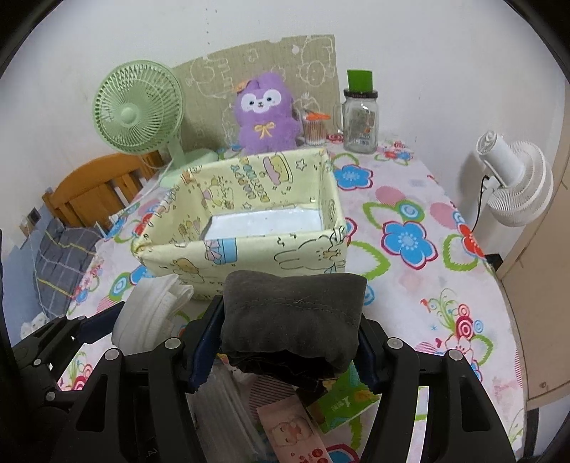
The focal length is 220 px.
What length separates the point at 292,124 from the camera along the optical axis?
425 mm

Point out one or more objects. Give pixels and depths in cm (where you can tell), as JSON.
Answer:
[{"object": "white fan", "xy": [513, 178]}, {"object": "dark grey folded cloth", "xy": [292, 313], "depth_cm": 8.6}, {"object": "floral tablecloth", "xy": [410, 249], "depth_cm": 24.5}]

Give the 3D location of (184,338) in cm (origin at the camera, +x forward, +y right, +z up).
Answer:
(7.8, -4.1, -3.9)

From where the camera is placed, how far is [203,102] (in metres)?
0.474

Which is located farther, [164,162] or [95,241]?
[95,241]

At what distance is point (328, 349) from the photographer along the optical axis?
0.076 m

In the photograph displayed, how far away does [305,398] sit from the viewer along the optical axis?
141mm

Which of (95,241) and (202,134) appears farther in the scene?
(95,241)

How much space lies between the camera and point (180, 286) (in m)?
0.117

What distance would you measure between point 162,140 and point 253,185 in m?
0.268

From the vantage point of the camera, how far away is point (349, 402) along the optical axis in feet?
0.430

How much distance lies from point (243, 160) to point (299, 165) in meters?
0.071

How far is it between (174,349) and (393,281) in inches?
8.82

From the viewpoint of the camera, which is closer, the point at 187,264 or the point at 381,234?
the point at 187,264

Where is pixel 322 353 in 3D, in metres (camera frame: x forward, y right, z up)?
(0.077, 0.015, -0.042)

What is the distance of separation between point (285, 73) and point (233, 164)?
0.354 m

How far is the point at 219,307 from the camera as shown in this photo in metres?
0.100

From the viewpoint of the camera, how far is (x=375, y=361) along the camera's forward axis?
67 mm
